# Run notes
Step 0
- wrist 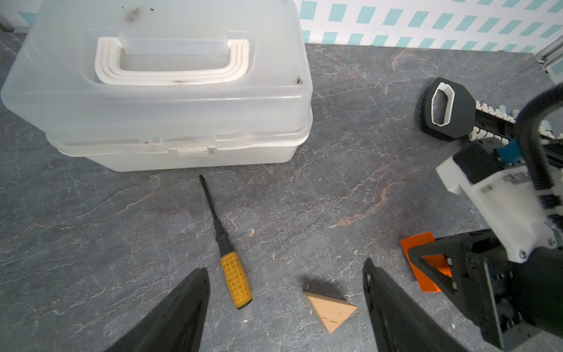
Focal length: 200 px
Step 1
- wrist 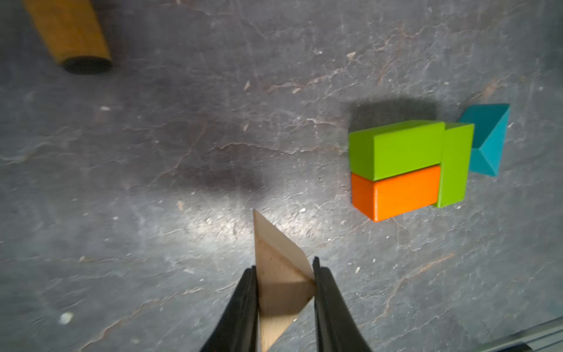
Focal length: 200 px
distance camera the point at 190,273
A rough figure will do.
15 cm

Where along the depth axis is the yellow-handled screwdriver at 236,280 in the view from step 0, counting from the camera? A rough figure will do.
22 cm

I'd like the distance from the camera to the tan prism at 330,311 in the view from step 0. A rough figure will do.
21 cm

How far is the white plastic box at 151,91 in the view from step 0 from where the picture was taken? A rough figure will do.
16 cm

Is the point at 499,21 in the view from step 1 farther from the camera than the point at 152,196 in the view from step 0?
no

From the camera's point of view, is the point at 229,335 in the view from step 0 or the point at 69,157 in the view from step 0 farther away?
the point at 69,157 in the view from step 0

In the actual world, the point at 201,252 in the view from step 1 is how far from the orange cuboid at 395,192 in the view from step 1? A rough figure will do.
15 cm

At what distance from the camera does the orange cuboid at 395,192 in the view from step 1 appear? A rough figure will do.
14 cm

